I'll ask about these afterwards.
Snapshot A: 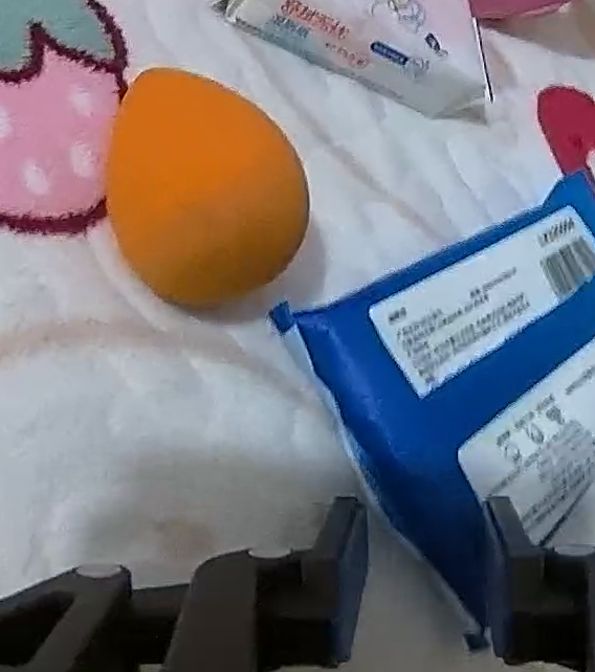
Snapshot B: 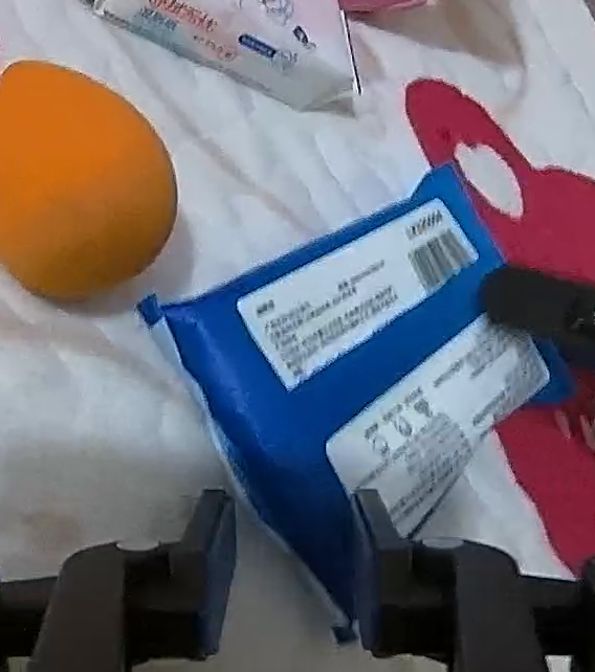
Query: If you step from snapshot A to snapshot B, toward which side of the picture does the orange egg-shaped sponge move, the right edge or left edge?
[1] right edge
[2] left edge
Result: [2]
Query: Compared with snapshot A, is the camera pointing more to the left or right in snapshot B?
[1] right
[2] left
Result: [1]
